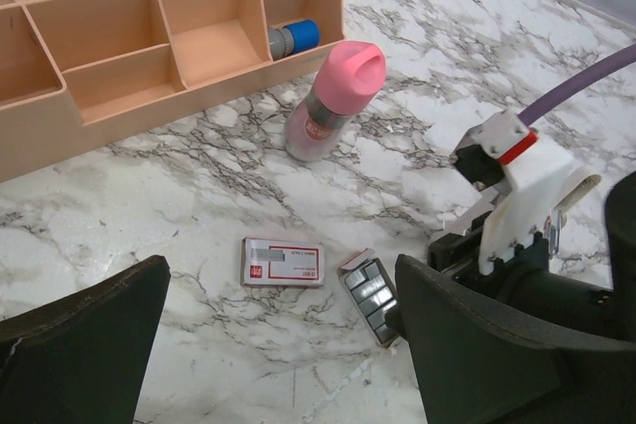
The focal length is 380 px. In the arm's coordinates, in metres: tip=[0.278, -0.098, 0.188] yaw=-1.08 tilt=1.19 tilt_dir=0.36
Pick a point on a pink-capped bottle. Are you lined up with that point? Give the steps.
Pink-capped bottle: at (336, 102)
Going straight down, the gripper lands at: (221, 300)
Offset right in the picture ≈ 0.057 m
Offset up in the picture ≈ 0.127 m
Picture right, in the arm's axes = (cos(yaw), sin(yaw)) = (cos(-1.08), sin(-1.08)) = (0.471, -0.882)
Picture up, in the arm's axes = (-sin(yaw), cos(yaw)) = (0.882, 0.471)
Move = offset right × picture right + offset up × picture up = 0.057 × (0.471, -0.882) + 0.127 × (0.882, 0.471) = (0.139, 0.010) m
Target = tip + move = (0.278, -0.098) + (0.139, 0.010) = (0.417, -0.088) m
Length of the move = √(0.139² + 0.010²) = 0.139 m
Lined up (within 0.02 m)? 0.139 ≥ 0.02, so no
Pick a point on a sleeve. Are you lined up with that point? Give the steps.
Sleeve: at (282, 262)
Going straight down, the gripper lands at: (221, 300)
Offset right in the picture ≈ 0.046 m
Offset up in the picture ≈ 0.031 m
Picture right, in the arm's axes = (cos(yaw), sin(yaw)) = (cos(-1.08), sin(-1.08)) = (0.471, -0.882)
Picture up, in the arm's axes = (-sin(yaw), cos(yaw)) = (0.882, 0.471)
Move = offset right × picture right + offset up × picture up = 0.046 × (0.471, -0.882) + 0.031 × (0.882, 0.471) = (0.049, -0.026) m
Target = tip + move = (0.278, -0.098) + (0.049, -0.026) = (0.327, -0.124) m
Length of the move = √(0.049² + (-0.026)²) = 0.055 m
Lined up (within 0.02 m)? 0.055 ≥ 0.02, so no
